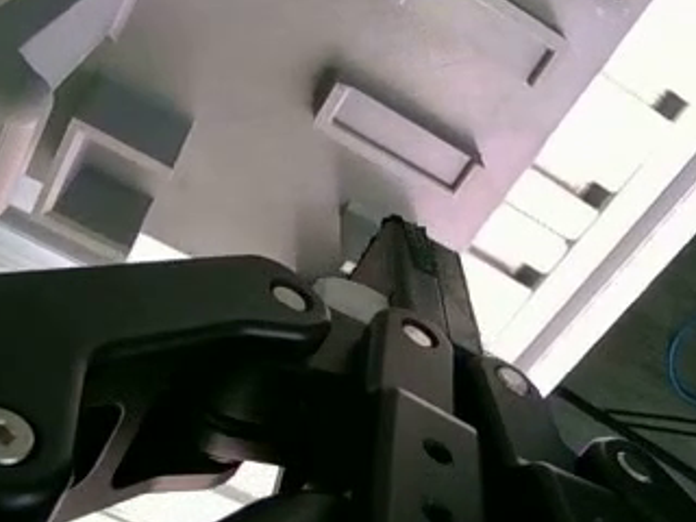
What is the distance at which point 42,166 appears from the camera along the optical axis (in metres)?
0.307

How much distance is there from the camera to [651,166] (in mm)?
313

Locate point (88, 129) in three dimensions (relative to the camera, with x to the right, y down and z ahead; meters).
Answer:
(-0.076, -0.038, 0.256)

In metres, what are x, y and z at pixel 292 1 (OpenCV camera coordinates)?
(-0.017, -0.081, 0.278)

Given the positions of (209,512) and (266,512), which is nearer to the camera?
(266,512)

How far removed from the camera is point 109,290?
0.101 m

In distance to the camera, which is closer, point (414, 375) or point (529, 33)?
point (414, 375)

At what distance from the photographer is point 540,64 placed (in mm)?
277

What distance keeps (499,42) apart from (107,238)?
0.453ft

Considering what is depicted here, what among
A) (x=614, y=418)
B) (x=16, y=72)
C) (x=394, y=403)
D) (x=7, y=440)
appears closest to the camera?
(x=7, y=440)

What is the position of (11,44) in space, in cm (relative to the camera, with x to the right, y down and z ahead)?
(-6.3, -4.0, 16.3)

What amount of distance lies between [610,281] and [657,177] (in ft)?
0.147

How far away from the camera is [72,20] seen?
0.204 meters

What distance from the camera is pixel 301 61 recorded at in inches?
11.29

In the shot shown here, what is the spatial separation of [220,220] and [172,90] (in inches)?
1.95

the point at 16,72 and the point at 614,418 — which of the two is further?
the point at 614,418

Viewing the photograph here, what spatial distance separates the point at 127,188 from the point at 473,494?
0.239 metres

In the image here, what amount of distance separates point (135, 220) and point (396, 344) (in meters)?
0.194

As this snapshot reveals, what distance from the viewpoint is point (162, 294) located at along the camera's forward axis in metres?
0.105

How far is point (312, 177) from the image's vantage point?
12.05 inches

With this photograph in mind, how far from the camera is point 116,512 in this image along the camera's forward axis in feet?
1.282

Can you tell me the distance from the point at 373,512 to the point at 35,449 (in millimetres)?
32

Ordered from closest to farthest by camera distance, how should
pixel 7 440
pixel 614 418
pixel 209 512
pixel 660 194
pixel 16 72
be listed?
1. pixel 7 440
2. pixel 16 72
3. pixel 660 194
4. pixel 209 512
5. pixel 614 418
